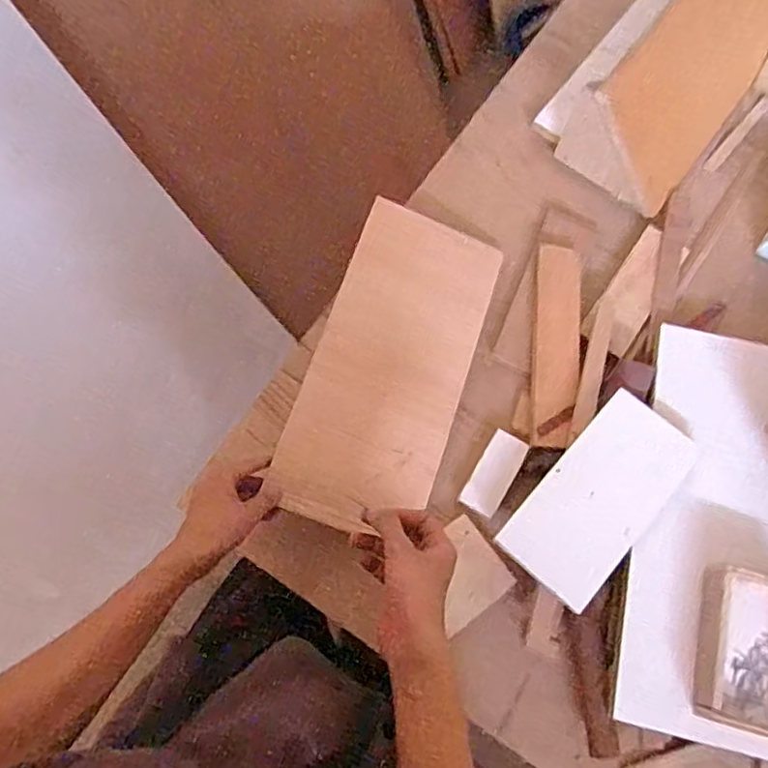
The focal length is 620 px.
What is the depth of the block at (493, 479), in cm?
71.6
